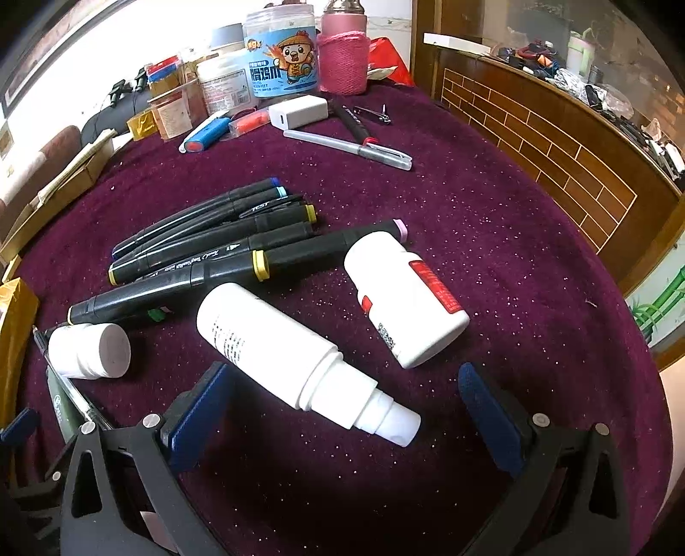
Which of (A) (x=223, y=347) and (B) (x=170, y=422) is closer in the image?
(B) (x=170, y=422)

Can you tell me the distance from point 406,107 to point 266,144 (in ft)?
0.569

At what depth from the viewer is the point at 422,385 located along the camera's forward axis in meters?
0.108

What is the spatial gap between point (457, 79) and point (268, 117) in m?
1.016

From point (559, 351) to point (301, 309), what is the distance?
14.6 cm

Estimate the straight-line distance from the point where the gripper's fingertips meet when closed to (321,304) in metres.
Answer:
0.031

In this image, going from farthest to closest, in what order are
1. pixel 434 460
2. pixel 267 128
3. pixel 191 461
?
pixel 267 128 → pixel 434 460 → pixel 191 461

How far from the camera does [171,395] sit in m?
0.104

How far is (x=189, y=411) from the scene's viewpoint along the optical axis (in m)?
0.069

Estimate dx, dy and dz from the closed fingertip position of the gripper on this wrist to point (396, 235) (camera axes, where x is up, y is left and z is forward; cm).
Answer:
(6.5, -2.8, 0.9)

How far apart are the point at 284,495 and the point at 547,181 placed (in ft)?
2.908

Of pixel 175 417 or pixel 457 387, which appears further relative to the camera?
pixel 457 387

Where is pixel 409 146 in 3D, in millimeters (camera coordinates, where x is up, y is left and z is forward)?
(136, -62, 217)

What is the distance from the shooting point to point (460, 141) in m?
0.198

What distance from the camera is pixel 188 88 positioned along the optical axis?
0.241 meters

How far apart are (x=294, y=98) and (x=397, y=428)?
1.237ft

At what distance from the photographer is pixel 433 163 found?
199 millimetres

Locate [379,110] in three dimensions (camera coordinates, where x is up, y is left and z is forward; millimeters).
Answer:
(223, -45, 270)

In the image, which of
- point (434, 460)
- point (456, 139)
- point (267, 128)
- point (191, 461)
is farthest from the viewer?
point (267, 128)

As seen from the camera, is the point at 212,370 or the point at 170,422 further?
the point at 212,370

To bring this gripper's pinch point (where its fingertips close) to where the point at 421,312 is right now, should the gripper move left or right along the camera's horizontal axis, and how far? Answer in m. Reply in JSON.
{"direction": "right", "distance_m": 0.027}

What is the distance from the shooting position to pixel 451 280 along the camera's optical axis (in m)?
0.138

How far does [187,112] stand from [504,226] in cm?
41.2

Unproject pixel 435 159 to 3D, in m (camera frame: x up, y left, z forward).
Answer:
(0.114, -0.081, 0.200)

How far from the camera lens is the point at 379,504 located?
7.9 centimetres

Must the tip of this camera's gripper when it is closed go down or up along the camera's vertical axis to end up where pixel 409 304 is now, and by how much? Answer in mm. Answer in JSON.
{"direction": "up", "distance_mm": 31}

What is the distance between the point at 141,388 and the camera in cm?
10.4
